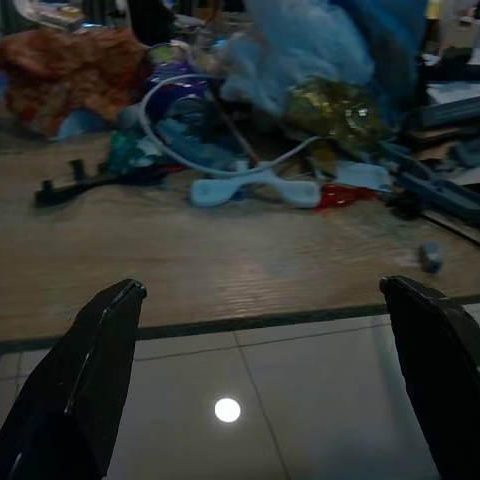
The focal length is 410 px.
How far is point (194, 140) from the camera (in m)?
0.393
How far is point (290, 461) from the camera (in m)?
0.844
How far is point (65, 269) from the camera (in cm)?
26.1
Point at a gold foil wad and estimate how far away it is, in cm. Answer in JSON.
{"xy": [336, 110], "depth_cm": 39.5}
